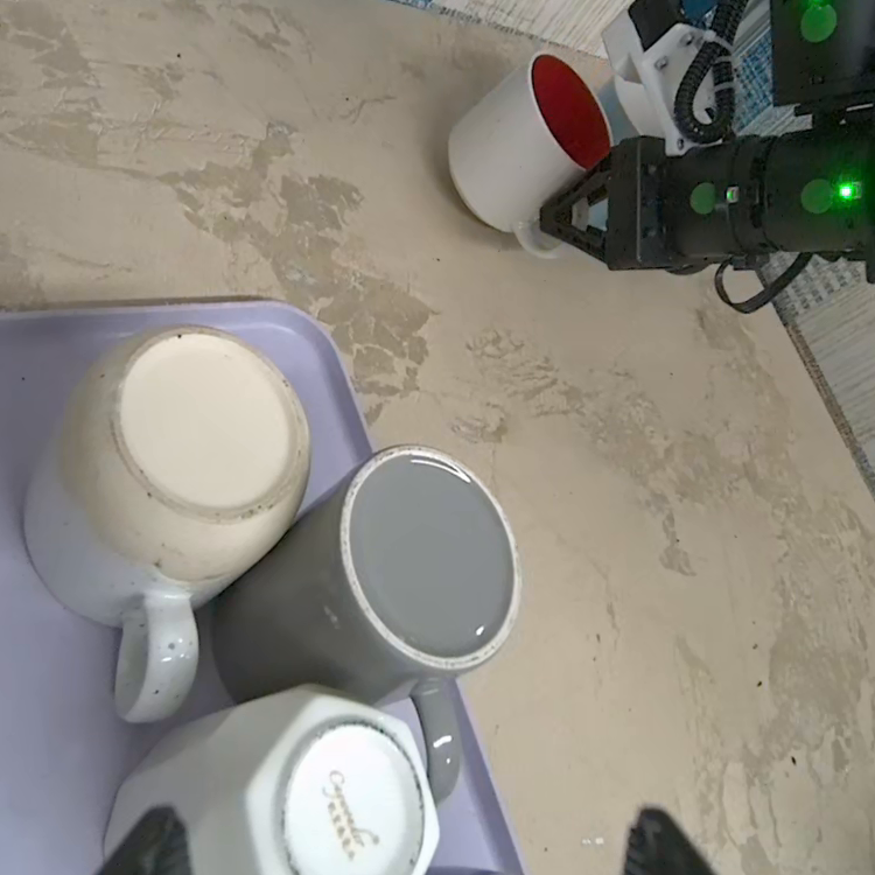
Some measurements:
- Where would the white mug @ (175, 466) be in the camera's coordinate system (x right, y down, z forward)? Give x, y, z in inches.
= (-3.1, 0.7, 10.0)
